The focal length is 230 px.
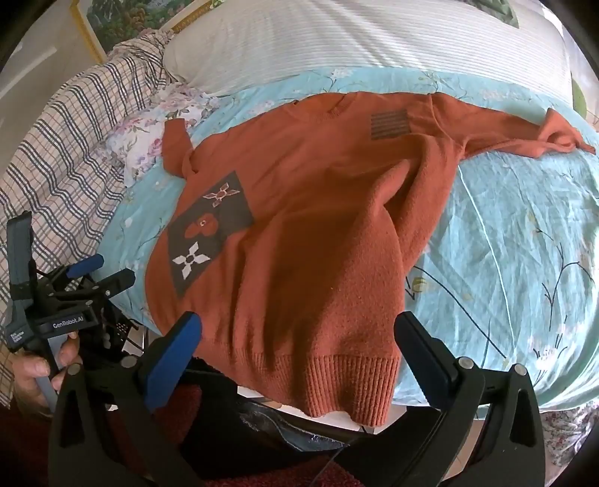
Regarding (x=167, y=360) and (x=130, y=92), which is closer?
(x=167, y=360)

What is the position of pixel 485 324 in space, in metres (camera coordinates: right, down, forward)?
(0.147, 0.060, 0.129)

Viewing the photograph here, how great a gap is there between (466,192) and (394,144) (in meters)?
0.11

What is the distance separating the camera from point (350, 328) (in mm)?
153

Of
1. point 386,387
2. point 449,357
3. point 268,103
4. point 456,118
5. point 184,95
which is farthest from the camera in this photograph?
point 184,95

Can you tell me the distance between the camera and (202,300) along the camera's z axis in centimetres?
24.8

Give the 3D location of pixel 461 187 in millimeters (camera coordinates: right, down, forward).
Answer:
(181, -67, 203)

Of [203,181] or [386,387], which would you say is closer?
[386,387]

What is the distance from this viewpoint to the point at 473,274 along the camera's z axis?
6.03 inches

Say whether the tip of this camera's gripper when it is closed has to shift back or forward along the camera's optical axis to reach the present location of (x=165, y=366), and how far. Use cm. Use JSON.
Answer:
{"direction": "back", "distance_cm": 6.0}

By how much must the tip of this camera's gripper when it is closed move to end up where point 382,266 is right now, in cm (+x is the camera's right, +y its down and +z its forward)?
(5.9, -2.3, 2.7)

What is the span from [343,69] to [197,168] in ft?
1.50

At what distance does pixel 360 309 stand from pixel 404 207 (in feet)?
0.31

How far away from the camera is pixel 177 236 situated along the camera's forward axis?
332 millimetres

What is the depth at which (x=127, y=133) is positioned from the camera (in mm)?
555

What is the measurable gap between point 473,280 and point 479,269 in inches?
0.50

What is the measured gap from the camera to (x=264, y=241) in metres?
0.24

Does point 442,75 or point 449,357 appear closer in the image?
point 449,357

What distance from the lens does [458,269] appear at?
162 mm

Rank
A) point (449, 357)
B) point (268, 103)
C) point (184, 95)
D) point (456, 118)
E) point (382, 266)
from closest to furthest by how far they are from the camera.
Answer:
point (449, 357) < point (382, 266) < point (456, 118) < point (268, 103) < point (184, 95)

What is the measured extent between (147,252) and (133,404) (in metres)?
0.39

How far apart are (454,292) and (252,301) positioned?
0.604 feet

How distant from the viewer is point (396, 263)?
0.508 feet

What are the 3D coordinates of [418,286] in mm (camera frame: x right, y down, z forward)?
(100, 31, 170)

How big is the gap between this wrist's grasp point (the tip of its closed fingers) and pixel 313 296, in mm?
57

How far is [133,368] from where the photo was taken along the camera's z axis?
58 mm

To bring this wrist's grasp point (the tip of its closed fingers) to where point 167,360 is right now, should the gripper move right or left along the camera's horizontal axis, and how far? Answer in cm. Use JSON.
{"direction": "left", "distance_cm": 5.1}
